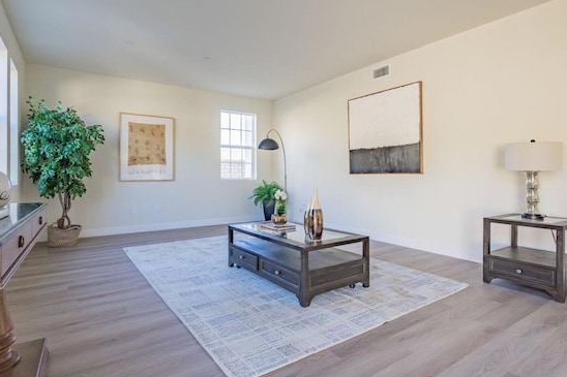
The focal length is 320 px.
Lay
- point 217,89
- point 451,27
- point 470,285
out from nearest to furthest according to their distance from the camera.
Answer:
point 470,285 < point 451,27 < point 217,89

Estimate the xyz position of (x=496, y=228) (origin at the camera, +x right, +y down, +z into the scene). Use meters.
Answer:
(2.40, 0.46, 3.71)

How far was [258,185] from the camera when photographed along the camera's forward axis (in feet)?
23.2

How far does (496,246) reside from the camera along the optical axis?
3.71 meters

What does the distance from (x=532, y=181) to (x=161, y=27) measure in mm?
4213

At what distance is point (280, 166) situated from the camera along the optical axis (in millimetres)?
7098

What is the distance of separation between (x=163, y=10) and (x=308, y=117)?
3552 mm

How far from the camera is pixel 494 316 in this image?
2.38m

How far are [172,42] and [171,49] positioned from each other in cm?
21

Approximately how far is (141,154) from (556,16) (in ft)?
19.2

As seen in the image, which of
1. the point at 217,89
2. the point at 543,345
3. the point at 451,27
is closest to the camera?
the point at 543,345

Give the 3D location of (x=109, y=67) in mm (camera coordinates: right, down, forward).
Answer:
(-2762, -1914, 4859)

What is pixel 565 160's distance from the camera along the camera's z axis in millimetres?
3169

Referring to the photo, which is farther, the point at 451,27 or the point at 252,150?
the point at 252,150

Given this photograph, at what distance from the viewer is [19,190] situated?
4375mm

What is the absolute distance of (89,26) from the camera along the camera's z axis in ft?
11.5

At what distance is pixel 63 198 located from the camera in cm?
474

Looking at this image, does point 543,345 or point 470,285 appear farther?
point 470,285

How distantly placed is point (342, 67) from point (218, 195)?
3.44 meters

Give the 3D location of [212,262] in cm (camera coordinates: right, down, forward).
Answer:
(-83, 86, 364)

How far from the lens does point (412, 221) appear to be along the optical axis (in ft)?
14.8

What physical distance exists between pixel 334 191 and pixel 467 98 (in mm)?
2526

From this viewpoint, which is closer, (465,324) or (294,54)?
(465,324)
